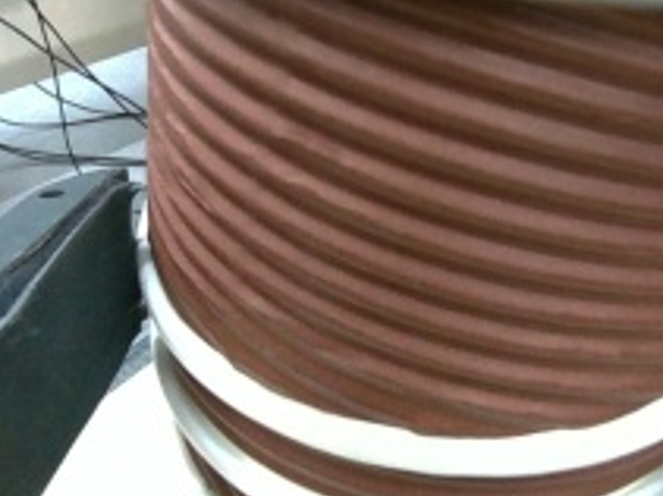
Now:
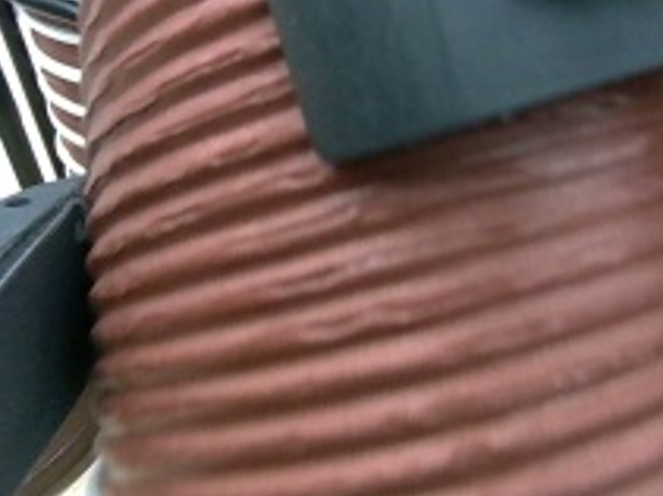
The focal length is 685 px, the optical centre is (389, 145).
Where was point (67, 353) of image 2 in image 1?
on the gripper
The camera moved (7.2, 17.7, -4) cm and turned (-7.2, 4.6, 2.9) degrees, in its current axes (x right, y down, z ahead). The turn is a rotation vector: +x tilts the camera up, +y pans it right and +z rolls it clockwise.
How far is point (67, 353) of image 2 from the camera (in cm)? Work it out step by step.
Same point in image 1: it moves with the camera, so can't triangulate
Depth ≈ 8.4 cm
